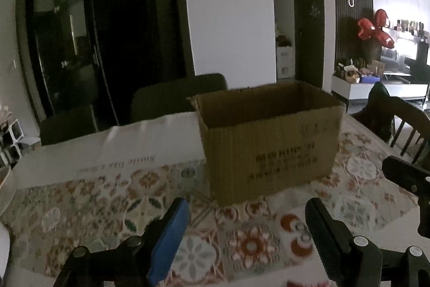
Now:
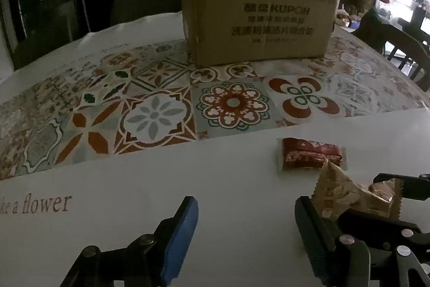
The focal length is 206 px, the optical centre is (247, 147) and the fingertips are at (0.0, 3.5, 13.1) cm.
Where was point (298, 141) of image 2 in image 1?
out of view
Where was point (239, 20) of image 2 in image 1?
[253, 169]
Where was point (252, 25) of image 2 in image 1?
[264, 171]
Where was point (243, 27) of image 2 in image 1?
[256, 174]
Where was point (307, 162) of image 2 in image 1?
out of view
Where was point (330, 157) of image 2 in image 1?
out of view
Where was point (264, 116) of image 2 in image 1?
[275, 259]
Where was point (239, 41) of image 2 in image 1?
[254, 182]
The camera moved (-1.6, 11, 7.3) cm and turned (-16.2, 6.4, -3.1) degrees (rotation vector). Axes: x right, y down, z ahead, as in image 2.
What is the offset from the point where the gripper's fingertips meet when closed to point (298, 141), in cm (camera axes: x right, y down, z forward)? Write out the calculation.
Same point in image 1: out of view, so can't triangulate
Estimated depth ≈ 17.0 cm
Right of the camera ≈ 4.4 cm
Down from the camera ≈ -0.5 cm
From the fingertips = (right, down, depth) − fingertips = (4.4, -0.5, 17.0) − (0.0, 3.5, 13.1) = (4.4, -4.0, 3.9) cm
Between the fingers? no
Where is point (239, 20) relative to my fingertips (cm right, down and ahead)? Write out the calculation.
Same point in image 1: (253, 169)
Lens distortion: too large to triangulate
Estimated depth ≈ 23.1 cm
Right of the camera ≈ -0.9 cm
Down from the camera ≈ -16.5 cm
From the fingertips = (right, down, depth) − fingertips = (-0.9, -16.5, 23.1) − (0.0, 3.5, 13.1) = (-0.9, -20.0, 10.0) cm
Between the fingers? no
